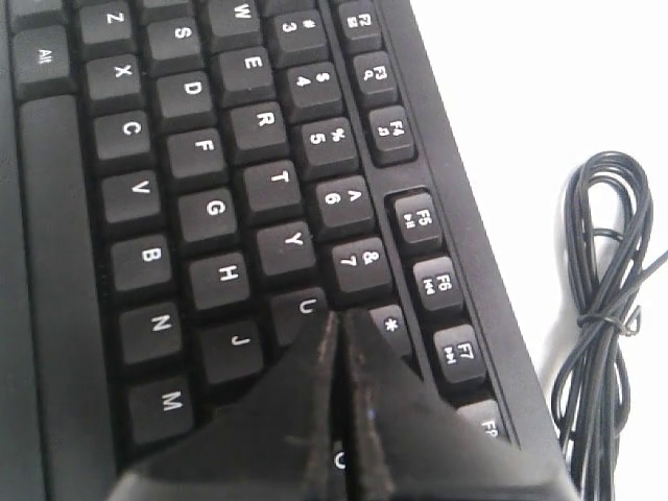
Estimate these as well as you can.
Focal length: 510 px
(1) Say the depth of pixel (102,470).
Solution: 4.9 inches
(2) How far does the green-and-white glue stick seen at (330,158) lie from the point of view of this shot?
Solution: not in view
(3) Work out how far the keyboard seen at (208,208) is from the camera's viewpoint.
Solution: 5.6 inches
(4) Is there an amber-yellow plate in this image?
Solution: no
